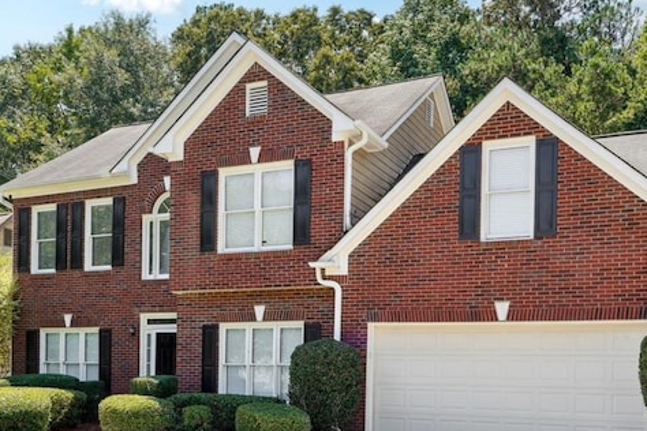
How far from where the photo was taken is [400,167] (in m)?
16.6

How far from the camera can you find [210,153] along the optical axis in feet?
51.4

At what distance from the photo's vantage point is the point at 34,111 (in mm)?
46902

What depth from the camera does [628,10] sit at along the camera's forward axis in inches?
1504

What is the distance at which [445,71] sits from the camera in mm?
33749

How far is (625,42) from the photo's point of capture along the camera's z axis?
3815 centimetres

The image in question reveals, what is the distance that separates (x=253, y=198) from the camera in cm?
1530

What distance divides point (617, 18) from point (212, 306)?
30.2 meters

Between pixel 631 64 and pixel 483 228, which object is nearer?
pixel 483 228

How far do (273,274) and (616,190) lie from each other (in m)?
6.45

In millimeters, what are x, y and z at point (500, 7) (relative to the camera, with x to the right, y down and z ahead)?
(9035, -10636, 38997)

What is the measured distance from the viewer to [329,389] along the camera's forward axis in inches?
497

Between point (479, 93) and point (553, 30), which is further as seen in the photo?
point (553, 30)

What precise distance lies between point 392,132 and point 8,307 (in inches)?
425

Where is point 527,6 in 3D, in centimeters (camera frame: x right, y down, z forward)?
(1028, -1055, 3838)

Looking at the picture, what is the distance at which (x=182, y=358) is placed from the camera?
627 inches

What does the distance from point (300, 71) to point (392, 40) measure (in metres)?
7.11

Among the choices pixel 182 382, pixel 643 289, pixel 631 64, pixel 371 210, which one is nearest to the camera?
pixel 643 289

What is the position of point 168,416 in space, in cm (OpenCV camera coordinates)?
(-264, 344, 1315)

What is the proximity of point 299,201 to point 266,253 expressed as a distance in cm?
120

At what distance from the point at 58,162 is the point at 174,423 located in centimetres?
1050

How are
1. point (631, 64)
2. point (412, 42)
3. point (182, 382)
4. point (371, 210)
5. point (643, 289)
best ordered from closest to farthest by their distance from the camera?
point (643, 289) → point (371, 210) → point (182, 382) → point (631, 64) → point (412, 42)

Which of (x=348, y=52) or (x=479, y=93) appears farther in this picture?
(x=348, y=52)
